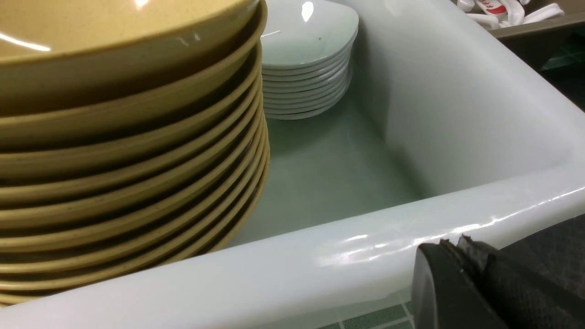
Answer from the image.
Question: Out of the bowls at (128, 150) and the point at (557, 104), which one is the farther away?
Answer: the point at (557, 104)

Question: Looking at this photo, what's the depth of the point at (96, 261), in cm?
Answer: 19 centimetres

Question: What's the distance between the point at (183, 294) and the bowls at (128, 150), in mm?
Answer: 60 millimetres

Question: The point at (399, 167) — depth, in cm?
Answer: 39 centimetres

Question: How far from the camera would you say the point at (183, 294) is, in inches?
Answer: 6 inches

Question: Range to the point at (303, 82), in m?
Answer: 0.37 metres

